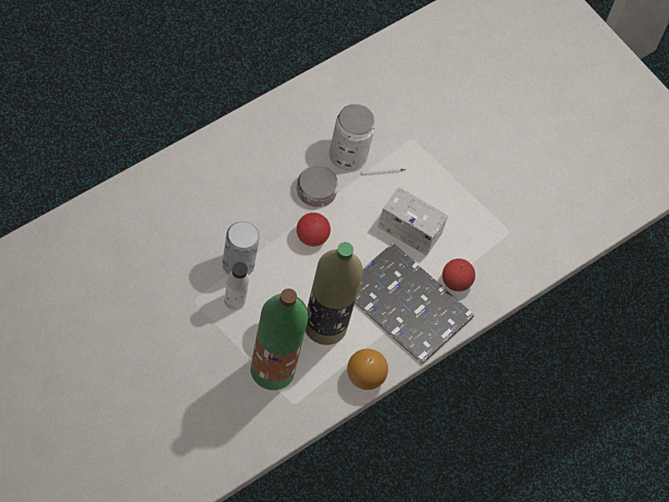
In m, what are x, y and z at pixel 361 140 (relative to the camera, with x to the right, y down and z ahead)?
(0.056, -0.227, 3.726)

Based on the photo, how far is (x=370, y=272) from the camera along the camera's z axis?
3.701 metres

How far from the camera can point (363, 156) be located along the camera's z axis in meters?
3.794

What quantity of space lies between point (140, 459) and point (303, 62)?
174.0cm

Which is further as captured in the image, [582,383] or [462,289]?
[582,383]

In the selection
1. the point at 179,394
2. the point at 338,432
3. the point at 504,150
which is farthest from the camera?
the point at 338,432

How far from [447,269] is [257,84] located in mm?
1345

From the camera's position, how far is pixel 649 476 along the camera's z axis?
4435 mm

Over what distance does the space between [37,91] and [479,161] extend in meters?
1.414

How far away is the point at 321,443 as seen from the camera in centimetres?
437.0

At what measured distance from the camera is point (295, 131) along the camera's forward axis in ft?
12.673

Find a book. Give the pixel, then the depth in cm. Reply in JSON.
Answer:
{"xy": [410, 303], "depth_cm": 367.7}

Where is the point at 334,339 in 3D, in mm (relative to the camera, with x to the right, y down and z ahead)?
(1, 175, 3607)

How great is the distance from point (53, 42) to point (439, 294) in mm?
1628

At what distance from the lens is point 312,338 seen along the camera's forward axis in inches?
142.42

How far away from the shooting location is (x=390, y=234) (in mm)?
3765

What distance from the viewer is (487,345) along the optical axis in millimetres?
4558
